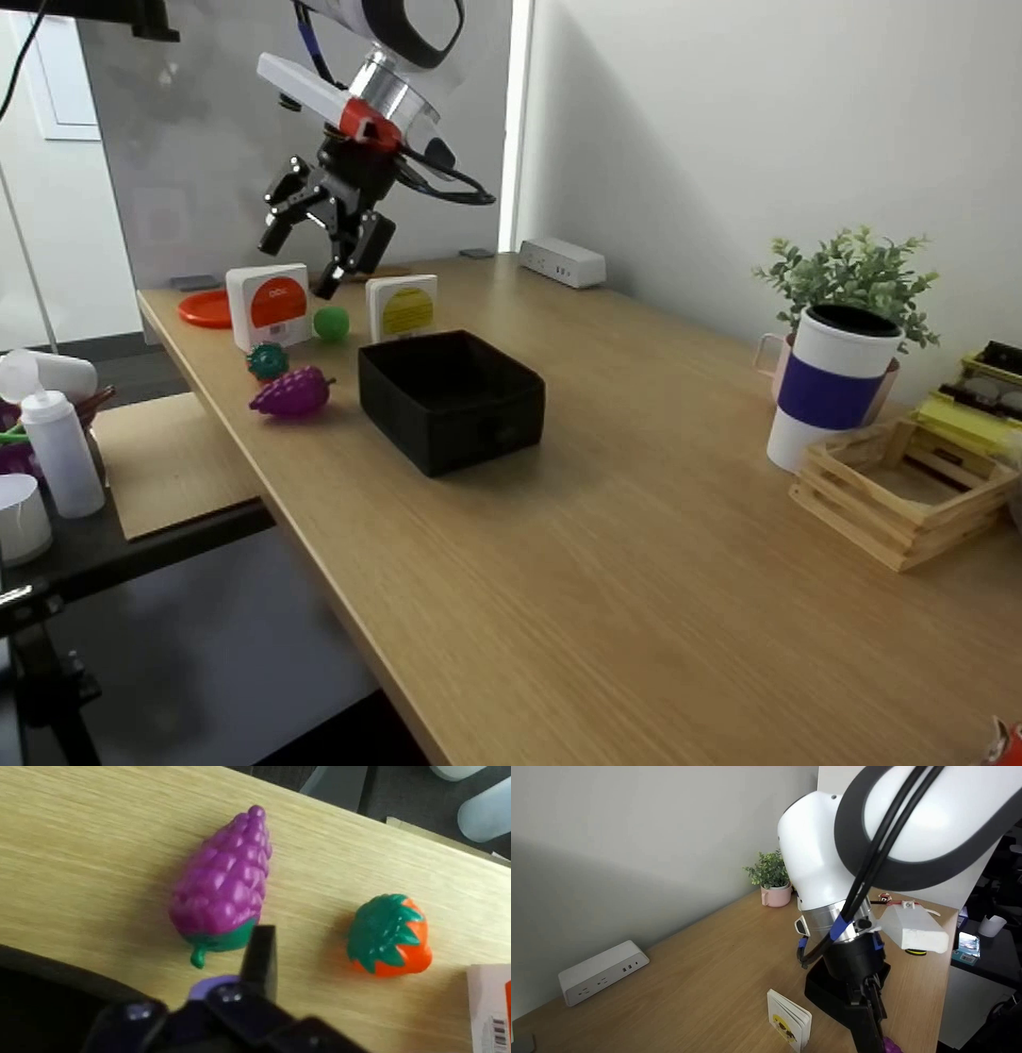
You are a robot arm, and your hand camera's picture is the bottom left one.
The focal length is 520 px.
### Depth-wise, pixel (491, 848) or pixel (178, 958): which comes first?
pixel (178, 958)

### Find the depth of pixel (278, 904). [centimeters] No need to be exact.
approximately 29 cm

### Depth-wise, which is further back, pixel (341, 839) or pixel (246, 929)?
pixel (341, 839)

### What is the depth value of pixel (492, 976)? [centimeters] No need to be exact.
approximately 28 cm

